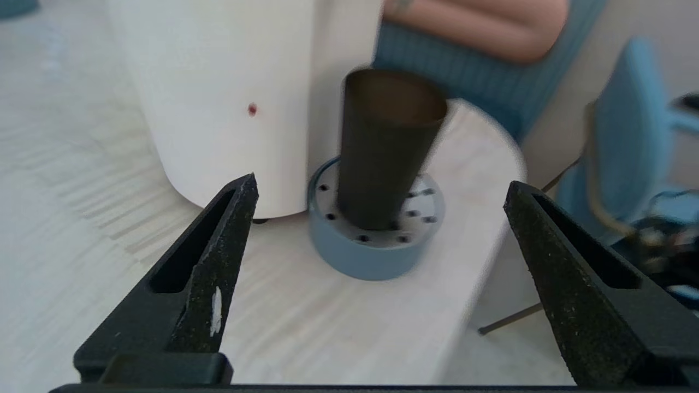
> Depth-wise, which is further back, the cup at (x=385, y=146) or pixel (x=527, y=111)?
Pixel (x=527, y=111) is further away.
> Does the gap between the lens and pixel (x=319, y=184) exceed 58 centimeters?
No.
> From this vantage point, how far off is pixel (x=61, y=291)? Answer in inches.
The depth is 11.2 inches.
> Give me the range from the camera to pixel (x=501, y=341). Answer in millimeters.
Close to 1102 millimeters.
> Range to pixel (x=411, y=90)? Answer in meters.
It's roughly 0.262 meters from the lens.
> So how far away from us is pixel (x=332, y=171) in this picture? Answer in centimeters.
34.5 centimeters, roughly.
